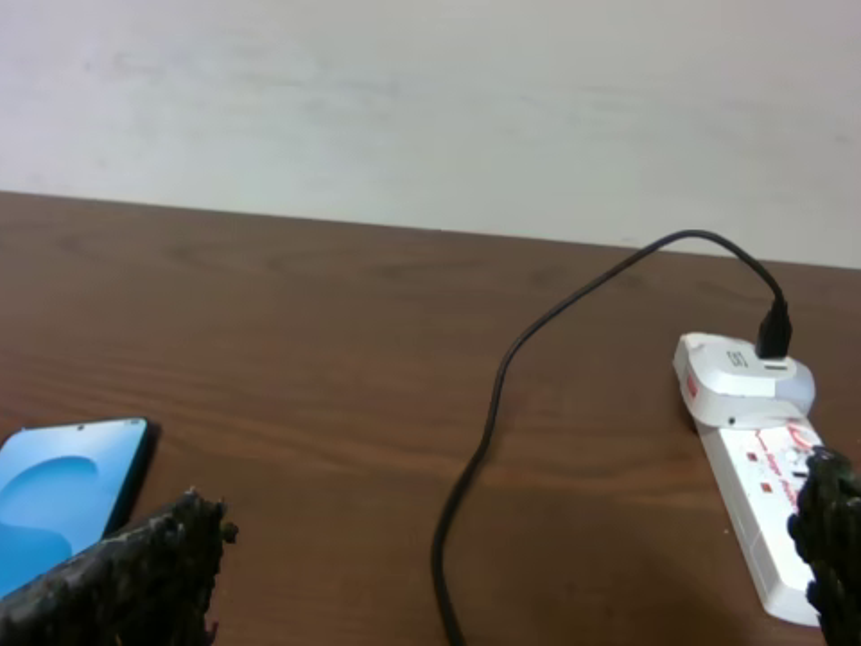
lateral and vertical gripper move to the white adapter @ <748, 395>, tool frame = 0.14 m right; 0.10 m down
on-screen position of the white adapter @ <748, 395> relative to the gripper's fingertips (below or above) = above
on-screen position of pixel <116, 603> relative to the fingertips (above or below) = below
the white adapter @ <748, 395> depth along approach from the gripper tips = 0.20 m
